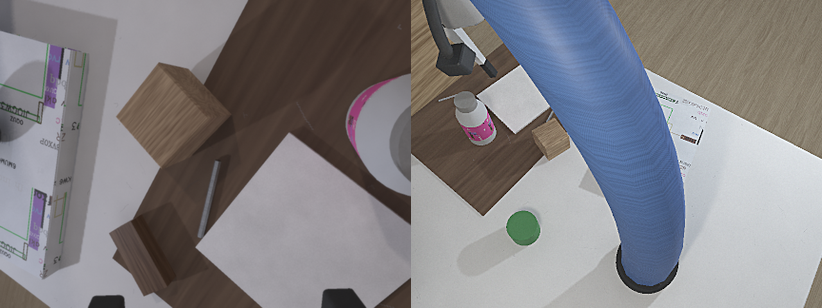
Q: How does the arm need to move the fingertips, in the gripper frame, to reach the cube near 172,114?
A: 0.8 inches left, then 2.1 inches up, then 3.4 inches forward
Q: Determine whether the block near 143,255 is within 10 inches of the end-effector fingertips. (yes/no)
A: yes
